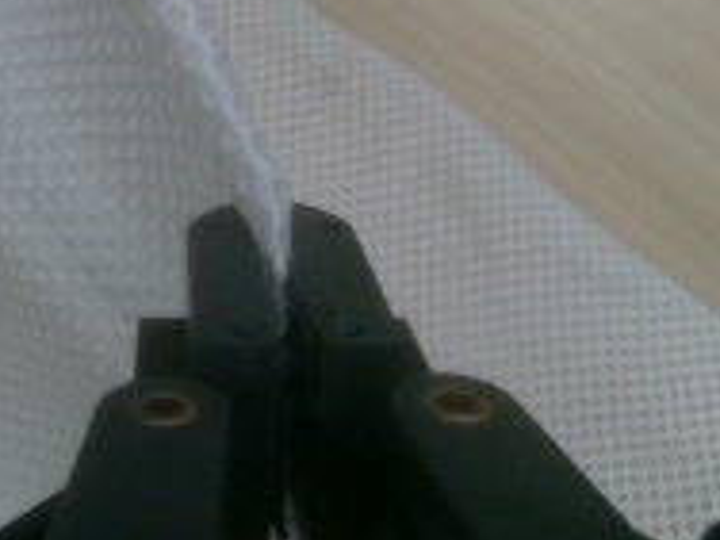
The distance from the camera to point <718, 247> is 10 inches.
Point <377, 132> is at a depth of 9 inches.
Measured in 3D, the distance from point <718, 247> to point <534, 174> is 2 inches.
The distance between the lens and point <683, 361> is 9 inches.
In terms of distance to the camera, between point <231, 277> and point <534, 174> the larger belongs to point <534, 174>.
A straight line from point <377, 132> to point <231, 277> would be 6 inches long.
